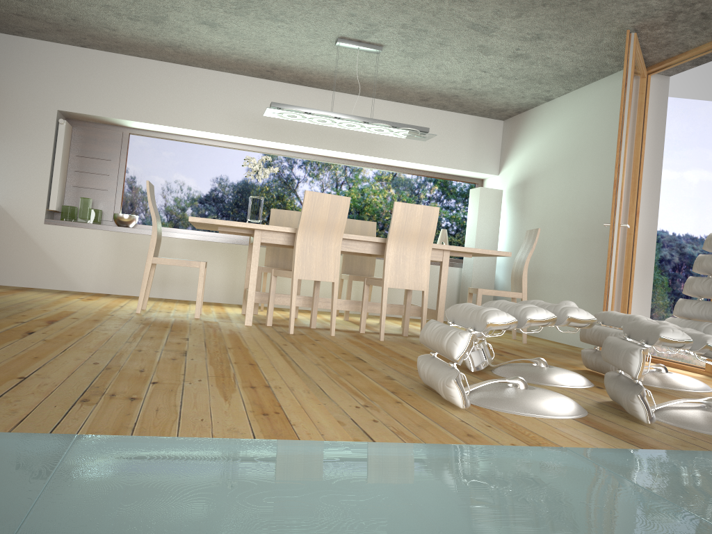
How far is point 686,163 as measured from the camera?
17934mm

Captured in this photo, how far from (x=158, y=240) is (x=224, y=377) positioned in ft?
8.52

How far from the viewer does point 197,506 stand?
1212 mm

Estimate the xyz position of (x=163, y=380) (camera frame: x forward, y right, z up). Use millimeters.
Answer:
(2354, -737, -505)

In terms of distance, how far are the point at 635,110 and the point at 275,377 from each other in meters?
3.75

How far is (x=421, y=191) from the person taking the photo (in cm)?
758

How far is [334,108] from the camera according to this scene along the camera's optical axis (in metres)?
6.87

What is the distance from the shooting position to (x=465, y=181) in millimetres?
7718

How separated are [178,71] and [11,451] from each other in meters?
5.64

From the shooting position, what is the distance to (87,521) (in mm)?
1100

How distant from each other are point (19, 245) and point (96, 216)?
2.51ft

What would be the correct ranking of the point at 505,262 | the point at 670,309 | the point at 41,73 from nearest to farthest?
1. the point at 41,73
2. the point at 505,262
3. the point at 670,309

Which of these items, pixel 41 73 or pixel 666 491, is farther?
pixel 41 73

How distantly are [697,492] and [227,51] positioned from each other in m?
5.41

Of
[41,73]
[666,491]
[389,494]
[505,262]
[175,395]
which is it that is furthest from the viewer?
[505,262]

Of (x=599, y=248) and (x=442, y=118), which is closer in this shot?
(x=599, y=248)

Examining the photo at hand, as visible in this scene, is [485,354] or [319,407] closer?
[319,407]

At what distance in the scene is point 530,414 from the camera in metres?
2.38

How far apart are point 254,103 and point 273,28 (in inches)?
60.5

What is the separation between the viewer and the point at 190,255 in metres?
6.46

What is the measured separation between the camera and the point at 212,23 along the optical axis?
5219 mm

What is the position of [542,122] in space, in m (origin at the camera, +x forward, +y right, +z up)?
(6.54, 1.98, 1.34)

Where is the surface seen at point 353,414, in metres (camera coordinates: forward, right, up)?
(2.11, -0.01, -0.57)
